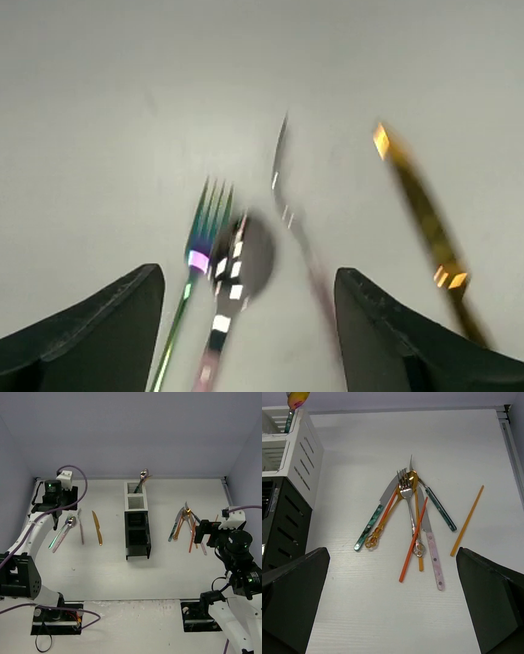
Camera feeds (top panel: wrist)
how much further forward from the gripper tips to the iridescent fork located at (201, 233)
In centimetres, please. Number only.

12.8

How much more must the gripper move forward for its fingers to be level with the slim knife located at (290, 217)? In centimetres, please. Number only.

13.4

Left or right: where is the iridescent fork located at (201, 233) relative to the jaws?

left

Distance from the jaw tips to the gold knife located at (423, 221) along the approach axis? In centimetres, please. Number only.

12.8

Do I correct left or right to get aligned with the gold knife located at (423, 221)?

right

